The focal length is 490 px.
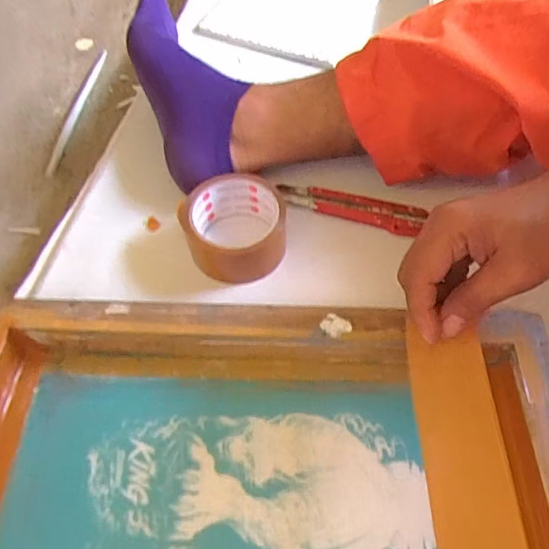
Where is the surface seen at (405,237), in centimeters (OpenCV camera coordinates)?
(12.8, -3.6, 47.4)

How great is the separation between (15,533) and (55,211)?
1.215 ft

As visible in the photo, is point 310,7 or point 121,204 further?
point 310,7

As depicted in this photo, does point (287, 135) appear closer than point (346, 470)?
No

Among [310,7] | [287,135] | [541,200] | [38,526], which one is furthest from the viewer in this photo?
[310,7]

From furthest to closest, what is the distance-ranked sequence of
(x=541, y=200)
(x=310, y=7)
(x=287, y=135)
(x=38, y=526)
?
(x=310, y=7), (x=287, y=135), (x=38, y=526), (x=541, y=200)

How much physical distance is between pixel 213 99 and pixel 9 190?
296 mm

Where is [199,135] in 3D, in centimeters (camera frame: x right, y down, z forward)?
(-7.8, -14.4, 50.5)

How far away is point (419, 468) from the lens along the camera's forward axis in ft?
1.185

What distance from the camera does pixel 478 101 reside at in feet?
1.333

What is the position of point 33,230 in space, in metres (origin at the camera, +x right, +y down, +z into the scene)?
(-0.282, -0.052, 0.570)

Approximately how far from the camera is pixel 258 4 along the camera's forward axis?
2.563ft

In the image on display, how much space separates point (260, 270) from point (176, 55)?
24.7 cm

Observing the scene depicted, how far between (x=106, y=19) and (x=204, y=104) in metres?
0.444

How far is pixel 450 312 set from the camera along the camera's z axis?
329 millimetres

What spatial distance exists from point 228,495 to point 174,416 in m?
0.074

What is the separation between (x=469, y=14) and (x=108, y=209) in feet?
1.224

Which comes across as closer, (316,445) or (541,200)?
(541,200)

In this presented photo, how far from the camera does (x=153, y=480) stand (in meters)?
0.358

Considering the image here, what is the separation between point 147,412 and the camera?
38.4 cm

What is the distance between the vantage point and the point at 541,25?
1.256 ft

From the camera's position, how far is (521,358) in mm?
373

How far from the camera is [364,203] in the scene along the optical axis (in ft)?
1.607
